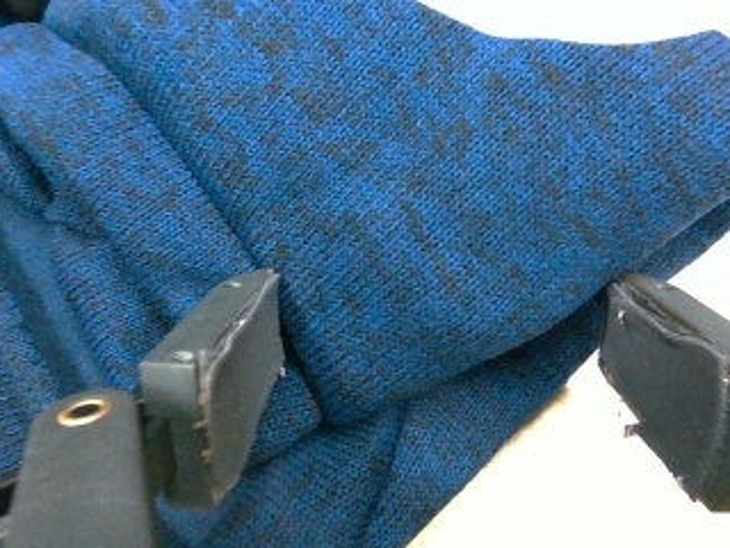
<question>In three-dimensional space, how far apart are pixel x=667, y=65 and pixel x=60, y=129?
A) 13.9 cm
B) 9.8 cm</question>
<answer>A) 13.9 cm</answer>
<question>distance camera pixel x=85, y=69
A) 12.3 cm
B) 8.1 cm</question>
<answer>A) 12.3 cm</answer>
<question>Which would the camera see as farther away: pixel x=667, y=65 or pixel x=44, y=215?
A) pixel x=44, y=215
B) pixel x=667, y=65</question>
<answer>A) pixel x=44, y=215</answer>
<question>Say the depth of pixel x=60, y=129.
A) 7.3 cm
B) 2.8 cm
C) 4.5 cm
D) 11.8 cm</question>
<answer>D) 11.8 cm</answer>
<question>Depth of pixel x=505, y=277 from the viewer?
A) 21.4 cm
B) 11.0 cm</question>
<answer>B) 11.0 cm</answer>
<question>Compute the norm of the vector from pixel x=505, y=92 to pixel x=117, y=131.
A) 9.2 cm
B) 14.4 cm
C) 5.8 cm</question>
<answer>A) 9.2 cm</answer>
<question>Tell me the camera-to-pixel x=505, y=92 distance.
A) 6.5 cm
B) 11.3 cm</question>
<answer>B) 11.3 cm</answer>
